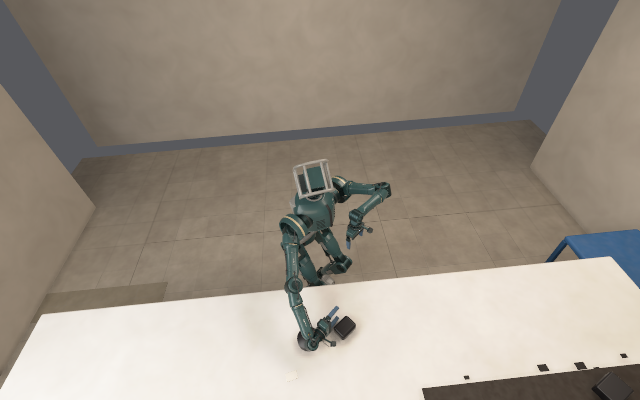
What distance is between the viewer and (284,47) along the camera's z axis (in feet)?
12.45

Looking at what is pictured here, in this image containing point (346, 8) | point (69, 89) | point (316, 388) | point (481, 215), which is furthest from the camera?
point (69, 89)

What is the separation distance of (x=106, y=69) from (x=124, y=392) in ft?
12.03

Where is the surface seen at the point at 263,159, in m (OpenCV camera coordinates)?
(-0.728, -0.522, 4.133)

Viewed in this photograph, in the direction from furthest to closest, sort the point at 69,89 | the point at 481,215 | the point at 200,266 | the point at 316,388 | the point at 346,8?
the point at 69,89, the point at 346,8, the point at 481,215, the point at 200,266, the point at 316,388

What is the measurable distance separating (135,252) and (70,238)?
69.3 cm

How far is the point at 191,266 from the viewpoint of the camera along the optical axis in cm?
301.1

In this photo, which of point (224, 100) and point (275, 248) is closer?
point (275, 248)

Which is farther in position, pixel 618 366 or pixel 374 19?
pixel 374 19

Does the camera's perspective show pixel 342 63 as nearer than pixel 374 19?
No

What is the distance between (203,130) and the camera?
4471 millimetres

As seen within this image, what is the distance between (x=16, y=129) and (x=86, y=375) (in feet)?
7.48

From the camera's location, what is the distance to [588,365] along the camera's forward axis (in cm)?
160.4

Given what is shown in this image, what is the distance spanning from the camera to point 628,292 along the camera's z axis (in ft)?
6.12

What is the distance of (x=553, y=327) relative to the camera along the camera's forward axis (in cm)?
174.3

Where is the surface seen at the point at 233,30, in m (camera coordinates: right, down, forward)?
(-0.976, -1.913, 3.619)

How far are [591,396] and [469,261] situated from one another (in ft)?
4.81

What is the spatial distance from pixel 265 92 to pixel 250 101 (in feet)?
0.79

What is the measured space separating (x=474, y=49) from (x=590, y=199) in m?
2.21

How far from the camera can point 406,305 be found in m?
1.87

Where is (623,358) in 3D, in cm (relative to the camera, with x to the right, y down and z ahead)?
(153.3, 80.0, 161.9)

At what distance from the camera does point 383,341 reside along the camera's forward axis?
1.73m

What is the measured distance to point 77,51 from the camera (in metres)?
3.63
